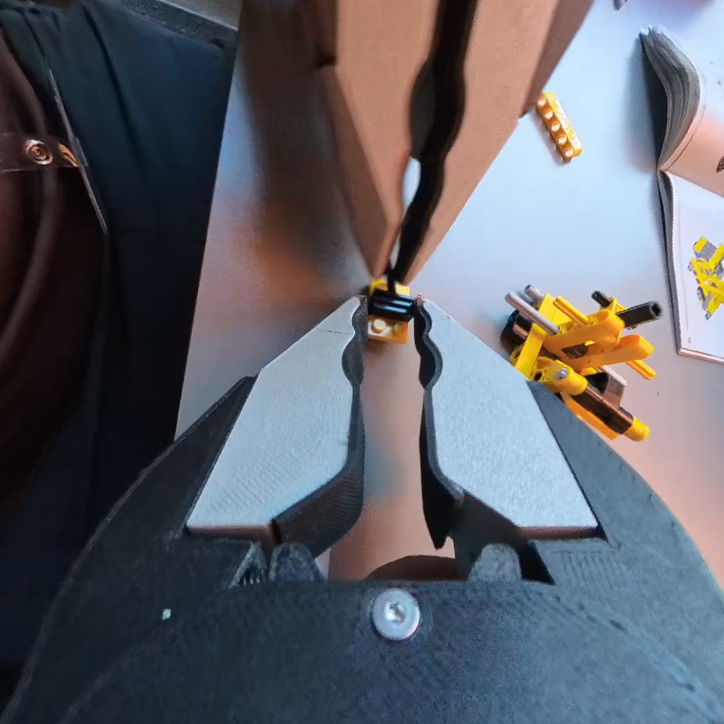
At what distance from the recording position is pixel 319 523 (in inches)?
2.80

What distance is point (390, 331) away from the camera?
147 mm

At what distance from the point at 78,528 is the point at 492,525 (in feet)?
0.80

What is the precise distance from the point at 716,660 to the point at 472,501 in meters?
0.04

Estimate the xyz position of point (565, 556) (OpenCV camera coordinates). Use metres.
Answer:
(0.031, 0.029, 0.060)

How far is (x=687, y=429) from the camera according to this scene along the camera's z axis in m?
0.20

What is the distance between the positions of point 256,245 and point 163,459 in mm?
90

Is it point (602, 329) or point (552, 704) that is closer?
point (552, 704)

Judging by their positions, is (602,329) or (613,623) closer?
(613,623)

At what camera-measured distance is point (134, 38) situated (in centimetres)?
30.1

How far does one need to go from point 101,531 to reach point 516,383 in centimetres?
8.4

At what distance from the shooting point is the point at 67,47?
27.9 cm

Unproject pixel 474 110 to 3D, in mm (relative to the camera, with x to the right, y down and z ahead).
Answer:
(34, -74, 111)

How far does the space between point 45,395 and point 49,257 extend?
7.0 centimetres

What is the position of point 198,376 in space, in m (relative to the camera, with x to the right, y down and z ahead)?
(-0.051, 0.004, 0.132)

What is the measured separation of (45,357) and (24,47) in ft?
0.72

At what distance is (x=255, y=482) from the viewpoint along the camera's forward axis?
74 mm

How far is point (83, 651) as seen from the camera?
0.179 ft

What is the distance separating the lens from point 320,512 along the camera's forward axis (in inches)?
2.77

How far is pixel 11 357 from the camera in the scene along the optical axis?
18.7 centimetres
